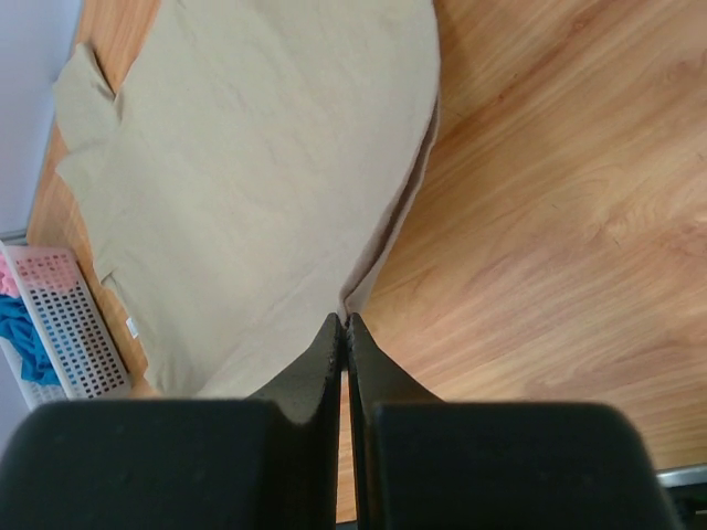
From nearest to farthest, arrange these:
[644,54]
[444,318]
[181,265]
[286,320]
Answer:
1. [644,54]
2. [444,318]
3. [286,320]
4. [181,265]

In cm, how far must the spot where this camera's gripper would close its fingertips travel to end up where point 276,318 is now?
29.0

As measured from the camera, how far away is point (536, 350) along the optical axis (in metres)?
0.300

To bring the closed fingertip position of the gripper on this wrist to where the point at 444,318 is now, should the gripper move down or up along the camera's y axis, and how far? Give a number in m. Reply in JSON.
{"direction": "down", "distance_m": 0.023}

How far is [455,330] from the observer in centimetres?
33.5

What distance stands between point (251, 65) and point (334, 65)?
9.7cm

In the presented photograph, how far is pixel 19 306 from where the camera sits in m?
0.710

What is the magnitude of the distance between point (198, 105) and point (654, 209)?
0.416m

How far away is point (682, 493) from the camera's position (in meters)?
0.260

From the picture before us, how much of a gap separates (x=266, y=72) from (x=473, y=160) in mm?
208

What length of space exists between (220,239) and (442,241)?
0.271 m

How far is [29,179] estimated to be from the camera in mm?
784

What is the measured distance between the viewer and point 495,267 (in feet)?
0.991

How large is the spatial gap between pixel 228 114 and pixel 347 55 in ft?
0.507

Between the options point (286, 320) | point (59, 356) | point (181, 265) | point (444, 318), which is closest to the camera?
point (444, 318)

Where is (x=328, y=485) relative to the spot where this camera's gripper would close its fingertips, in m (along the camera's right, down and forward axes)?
(-0.002, 0.012, -0.088)

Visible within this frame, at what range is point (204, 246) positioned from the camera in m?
0.509

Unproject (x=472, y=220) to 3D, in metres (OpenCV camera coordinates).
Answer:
(0.088, -0.030, 0.303)

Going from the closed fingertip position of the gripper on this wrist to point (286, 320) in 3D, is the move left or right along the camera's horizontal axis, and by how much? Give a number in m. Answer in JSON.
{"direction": "left", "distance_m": 0.059}

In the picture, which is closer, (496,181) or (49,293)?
(496,181)

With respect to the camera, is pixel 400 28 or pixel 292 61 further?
pixel 292 61

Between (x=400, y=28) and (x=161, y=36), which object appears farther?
(x=161, y=36)

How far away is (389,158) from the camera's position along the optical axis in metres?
0.326

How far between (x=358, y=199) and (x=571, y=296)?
17.5cm

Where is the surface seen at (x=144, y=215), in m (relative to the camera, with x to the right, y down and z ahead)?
(-0.277, -0.064, 0.576)

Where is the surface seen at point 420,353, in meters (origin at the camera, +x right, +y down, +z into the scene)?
(0.060, 0.076, 0.360)

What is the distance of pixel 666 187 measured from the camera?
23.2 cm
